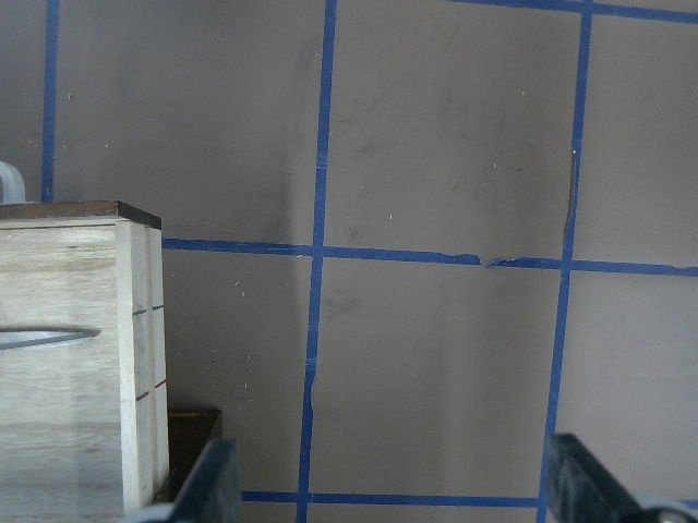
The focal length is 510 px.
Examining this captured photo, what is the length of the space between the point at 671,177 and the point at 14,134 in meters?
0.601

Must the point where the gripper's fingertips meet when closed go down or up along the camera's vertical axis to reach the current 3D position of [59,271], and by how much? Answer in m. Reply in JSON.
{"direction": "up", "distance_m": 0.052}

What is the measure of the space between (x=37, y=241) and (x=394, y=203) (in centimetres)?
28.4

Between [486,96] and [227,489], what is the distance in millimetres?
423

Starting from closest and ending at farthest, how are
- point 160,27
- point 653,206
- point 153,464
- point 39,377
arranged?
point 153,464
point 39,377
point 160,27
point 653,206

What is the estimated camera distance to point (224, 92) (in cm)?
44.8

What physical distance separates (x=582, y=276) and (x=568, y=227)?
0.049 metres

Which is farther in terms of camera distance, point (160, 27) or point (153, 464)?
point (160, 27)

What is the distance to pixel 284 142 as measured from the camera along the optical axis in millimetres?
455

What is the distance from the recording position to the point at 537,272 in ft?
1.576

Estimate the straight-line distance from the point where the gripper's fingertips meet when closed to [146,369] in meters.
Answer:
0.212

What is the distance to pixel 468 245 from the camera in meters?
0.474

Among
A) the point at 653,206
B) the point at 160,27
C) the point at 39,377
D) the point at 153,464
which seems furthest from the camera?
the point at 653,206

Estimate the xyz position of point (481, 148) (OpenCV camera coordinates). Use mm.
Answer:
(121, -106, 467)

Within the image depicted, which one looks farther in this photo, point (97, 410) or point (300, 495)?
point (300, 495)

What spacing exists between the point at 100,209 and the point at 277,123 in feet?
0.678

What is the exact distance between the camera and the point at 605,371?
0.493 meters

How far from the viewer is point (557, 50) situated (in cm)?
46.3

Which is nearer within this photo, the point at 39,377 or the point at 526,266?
the point at 39,377

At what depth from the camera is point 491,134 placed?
46.6 cm

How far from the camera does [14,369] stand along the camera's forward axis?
1.121ft

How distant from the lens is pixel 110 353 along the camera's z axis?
0.346m

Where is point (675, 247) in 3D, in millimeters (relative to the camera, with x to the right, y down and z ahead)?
(314, -15, 487)

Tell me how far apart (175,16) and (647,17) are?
42.8 cm

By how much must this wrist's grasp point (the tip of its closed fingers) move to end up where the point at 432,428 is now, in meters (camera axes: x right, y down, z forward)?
(0.067, 0.102, 0.326)

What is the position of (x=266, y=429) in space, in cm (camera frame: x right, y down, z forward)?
(-7.9, 15.7, 47.7)

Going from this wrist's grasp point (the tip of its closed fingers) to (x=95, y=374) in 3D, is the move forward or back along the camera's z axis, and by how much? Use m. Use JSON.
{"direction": "forward", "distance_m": 0.185}
